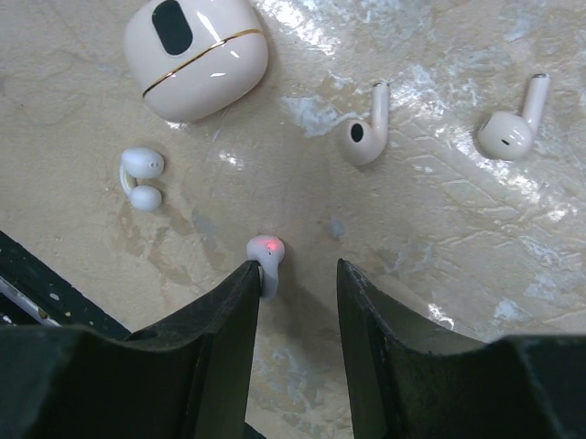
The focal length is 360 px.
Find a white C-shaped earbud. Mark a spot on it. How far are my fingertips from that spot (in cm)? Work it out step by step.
Where the fingertips would meet: pixel (296, 268), depth ≈ 14.9 cm
White C-shaped earbud: pixel (265, 249), depth ≈ 15.2 cm
Ahead = object depth - fingertip depth = 15.2 - 14.9 = 0.3 cm
Right of the fingertips ≈ -1.3 cm
Down from the fingertips ≈ -0.8 cm
Total distance = sqrt(ahead^2 + right^2 + down^2) = sqrt(0.3^2 + (-1.3)^2 + (-0.8)^2) = 1.6 cm
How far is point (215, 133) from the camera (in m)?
0.15
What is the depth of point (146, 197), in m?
0.16
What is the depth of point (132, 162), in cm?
15.0
